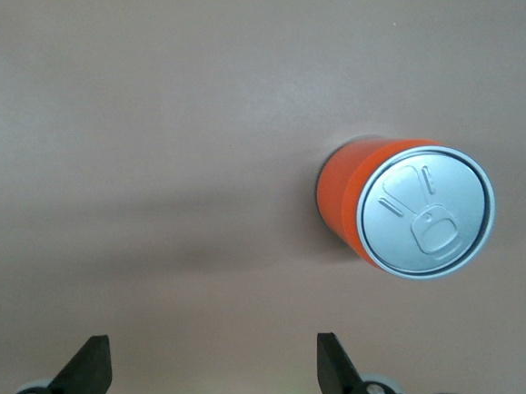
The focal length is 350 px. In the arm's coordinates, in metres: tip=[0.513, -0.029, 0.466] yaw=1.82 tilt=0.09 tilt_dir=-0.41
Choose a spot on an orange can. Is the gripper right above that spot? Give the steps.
Orange can: pixel (410, 202)
Where the gripper would land: (243, 195)
Error right in the picture: about 0.205 m
Error up in the picture: about 0.019 m
Picture right, in the arm's axes = (cos(yaw), sin(yaw)) = (cos(1.82), sin(1.82)) = (-0.247, 0.969)
Picture up, in the arm's axes = (-sin(yaw), cos(yaw)) = (-0.969, -0.247)
Move = error right * picture right + error up * picture up = 0.205 * (-0.247, 0.969) + 0.019 * (-0.969, -0.247) = (-0.069, 0.194) m
Goal = tip + move = (0.513, -0.029) + (-0.069, 0.194) = (0.444, 0.165) m
Length of the move = sqrt((-0.069)^2 + 0.194^2) = 0.206 m
Lined up (within 0.02 m)? 0.206 >= 0.02, so no
